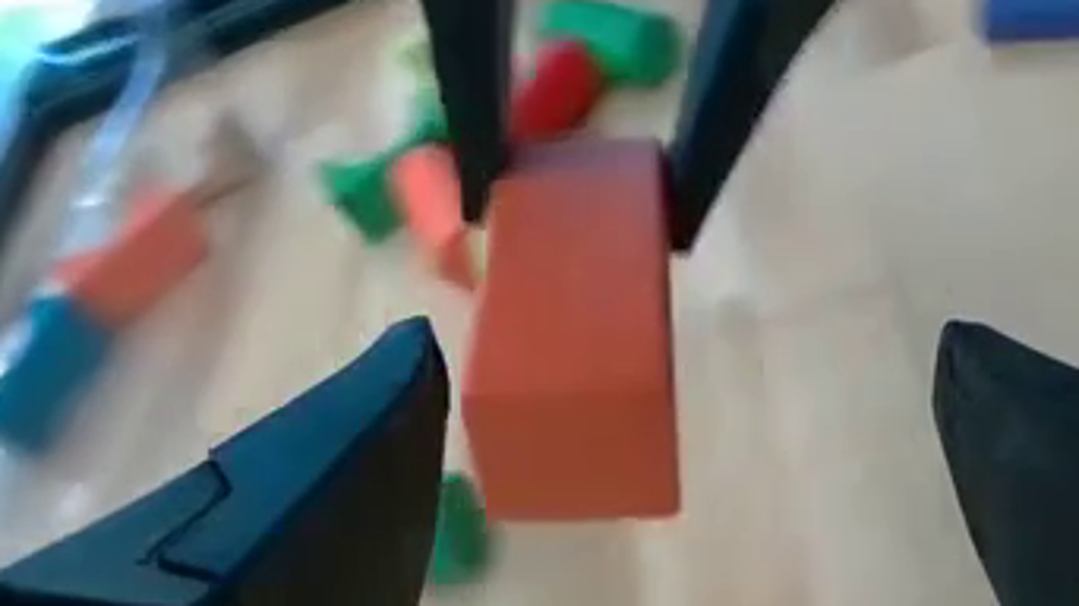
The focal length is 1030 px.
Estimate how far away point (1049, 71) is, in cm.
33.9
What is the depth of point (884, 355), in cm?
29.5
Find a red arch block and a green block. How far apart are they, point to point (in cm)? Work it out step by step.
Red arch block: at (569, 411), depth: about 13.7 cm
Green block: at (465, 569), depth: about 29.9 cm
Offset in the image plane: about 8.7 cm
Depth offset = 29.9 - 13.7 = 16.2 cm
Distance = sqrt(offset in the image plane^2 + depth offset^2) = sqrt(8.7^2 + 16.2^2) = 18.4 cm
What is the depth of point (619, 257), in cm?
15.5
